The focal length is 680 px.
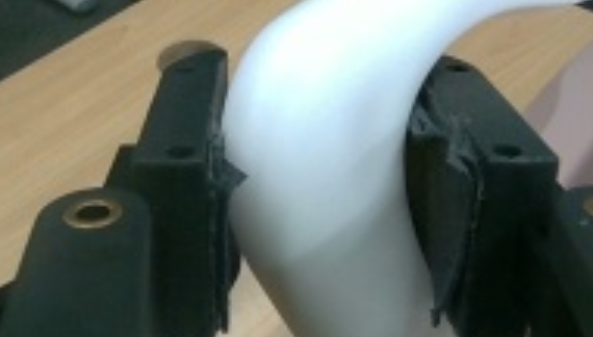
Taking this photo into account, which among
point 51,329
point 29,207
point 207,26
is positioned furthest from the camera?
point 207,26

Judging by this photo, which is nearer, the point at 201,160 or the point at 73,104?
the point at 201,160

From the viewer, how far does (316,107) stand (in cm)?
8.9

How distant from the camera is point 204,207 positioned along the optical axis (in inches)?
3.19

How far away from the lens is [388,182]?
97 mm

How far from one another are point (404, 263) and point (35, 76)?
1.390ft

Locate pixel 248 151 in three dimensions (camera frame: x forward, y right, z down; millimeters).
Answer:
(90, -6, -2)

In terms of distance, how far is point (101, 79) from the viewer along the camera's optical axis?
0.466m

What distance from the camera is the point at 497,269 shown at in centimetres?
8.5

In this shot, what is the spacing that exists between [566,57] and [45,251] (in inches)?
19.46

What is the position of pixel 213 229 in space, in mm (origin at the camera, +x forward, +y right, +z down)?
(84, -10, 7)

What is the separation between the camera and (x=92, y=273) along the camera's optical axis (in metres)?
0.066

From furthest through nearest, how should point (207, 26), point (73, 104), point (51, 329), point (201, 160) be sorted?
point (207, 26) > point (73, 104) > point (201, 160) > point (51, 329)

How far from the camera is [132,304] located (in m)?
0.062

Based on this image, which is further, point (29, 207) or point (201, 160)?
point (29, 207)

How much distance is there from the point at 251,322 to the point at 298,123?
10.54 inches

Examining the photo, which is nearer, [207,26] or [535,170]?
[535,170]

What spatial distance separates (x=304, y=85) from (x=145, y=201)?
1.01 inches

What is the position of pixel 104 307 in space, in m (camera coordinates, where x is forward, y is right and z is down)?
(0.062, -0.018, 0.013)

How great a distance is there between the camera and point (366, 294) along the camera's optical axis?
0.323 ft

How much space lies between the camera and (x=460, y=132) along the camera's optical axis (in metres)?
0.088

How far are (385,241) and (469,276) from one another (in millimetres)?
15
